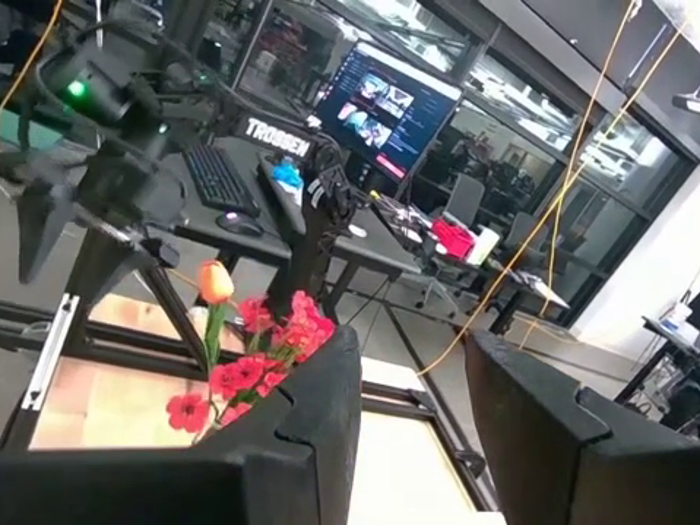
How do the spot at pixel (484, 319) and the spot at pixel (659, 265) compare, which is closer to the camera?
spot at pixel (484, 319)
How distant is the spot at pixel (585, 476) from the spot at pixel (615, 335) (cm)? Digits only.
587
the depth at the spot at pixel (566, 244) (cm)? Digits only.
492
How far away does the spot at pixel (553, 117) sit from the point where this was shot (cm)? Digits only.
404
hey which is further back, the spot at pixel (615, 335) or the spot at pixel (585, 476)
spot at pixel (615, 335)
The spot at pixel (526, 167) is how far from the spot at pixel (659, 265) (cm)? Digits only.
204
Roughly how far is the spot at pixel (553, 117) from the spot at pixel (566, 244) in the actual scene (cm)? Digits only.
149
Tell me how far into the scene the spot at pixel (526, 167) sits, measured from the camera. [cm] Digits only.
422
